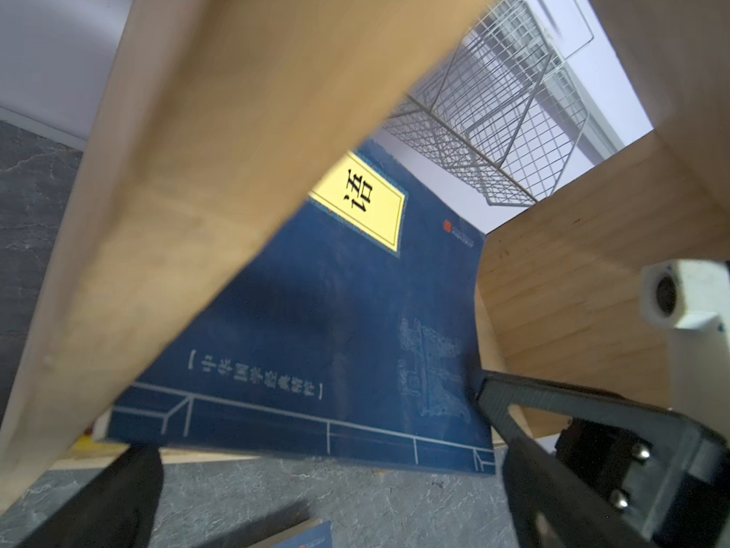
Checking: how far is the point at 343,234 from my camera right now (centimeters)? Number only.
16.2
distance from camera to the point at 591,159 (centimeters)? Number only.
59.5
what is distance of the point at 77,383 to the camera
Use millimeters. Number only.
60
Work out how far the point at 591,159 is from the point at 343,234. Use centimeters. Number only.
57.7
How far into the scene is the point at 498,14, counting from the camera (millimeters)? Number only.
376
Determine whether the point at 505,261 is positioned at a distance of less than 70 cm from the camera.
Yes
